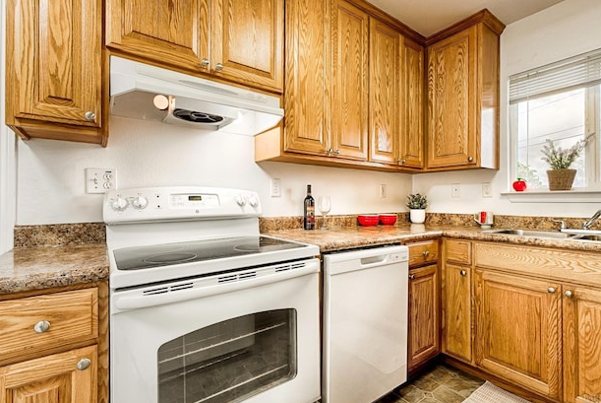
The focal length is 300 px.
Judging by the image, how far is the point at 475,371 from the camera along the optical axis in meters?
1.89

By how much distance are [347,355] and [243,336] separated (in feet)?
1.85

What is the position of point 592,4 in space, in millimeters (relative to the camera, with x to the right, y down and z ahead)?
(1875, -1261, 1898)

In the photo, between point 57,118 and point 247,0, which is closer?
point 57,118

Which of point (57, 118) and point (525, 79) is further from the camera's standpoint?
point (525, 79)

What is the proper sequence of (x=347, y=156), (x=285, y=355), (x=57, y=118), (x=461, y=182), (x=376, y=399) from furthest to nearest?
(x=461, y=182)
(x=347, y=156)
(x=376, y=399)
(x=285, y=355)
(x=57, y=118)

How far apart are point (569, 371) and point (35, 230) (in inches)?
101

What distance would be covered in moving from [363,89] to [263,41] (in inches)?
30.8

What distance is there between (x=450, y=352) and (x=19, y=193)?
2491mm

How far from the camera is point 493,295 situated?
1759 mm

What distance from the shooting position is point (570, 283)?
4.82 feet

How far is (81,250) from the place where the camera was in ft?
3.91

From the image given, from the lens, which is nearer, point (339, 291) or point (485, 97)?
point (339, 291)

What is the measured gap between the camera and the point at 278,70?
1627mm

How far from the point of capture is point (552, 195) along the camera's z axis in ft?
6.64

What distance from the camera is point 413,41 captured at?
7.81 feet

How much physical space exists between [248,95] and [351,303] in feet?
3.65

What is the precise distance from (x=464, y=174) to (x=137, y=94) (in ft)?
7.94

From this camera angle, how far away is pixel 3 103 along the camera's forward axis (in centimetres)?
121

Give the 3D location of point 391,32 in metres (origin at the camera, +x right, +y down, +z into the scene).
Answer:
(0.68, -1.26, 2.22)

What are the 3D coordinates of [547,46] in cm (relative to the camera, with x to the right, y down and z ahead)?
(175, -109, 209)

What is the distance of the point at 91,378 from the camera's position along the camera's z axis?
2.87ft

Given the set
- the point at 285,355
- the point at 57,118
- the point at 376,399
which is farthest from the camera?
the point at 376,399
